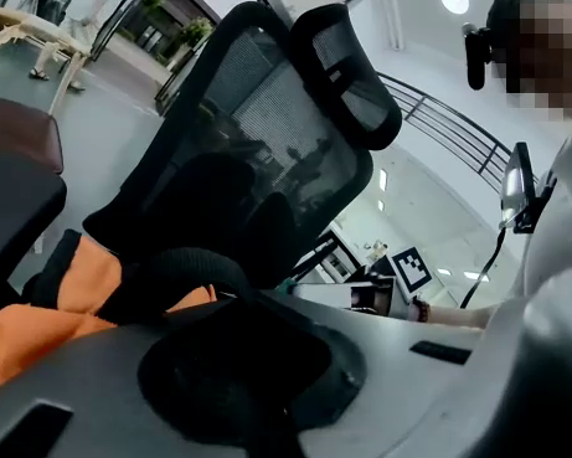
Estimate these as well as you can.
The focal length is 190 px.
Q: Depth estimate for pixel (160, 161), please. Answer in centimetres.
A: roughly 22.5 cm
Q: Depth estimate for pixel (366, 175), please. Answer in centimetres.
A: roughly 51.2 cm
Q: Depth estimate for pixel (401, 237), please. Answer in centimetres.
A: roughly 659.4 cm
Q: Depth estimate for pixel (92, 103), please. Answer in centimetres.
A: roughly 100.6 cm
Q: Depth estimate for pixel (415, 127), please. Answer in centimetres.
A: roughly 267.3 cm
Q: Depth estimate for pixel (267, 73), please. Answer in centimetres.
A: roughly 25.2 cm
